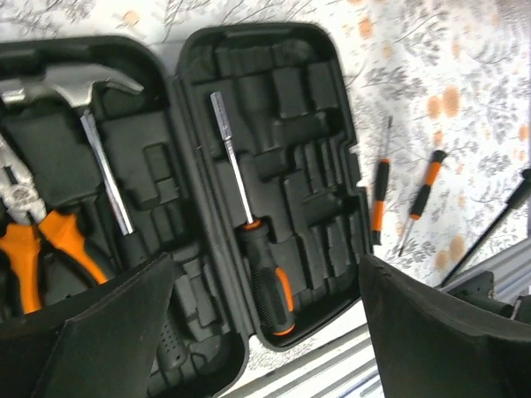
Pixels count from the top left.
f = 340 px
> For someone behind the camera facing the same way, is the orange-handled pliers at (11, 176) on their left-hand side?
Yes.
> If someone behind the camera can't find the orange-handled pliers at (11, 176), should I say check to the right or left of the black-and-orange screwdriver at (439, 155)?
Left.
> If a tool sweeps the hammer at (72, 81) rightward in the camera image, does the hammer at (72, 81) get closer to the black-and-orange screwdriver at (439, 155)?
Yes.
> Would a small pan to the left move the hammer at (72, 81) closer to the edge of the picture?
No.
